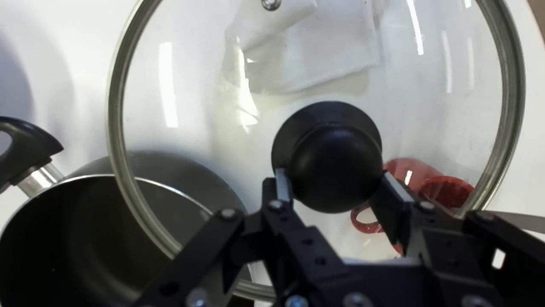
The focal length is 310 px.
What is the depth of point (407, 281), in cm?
9.0
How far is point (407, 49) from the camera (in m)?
0.33
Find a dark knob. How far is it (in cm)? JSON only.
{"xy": [334, 164], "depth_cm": 14.0}
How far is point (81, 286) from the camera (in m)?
0.38
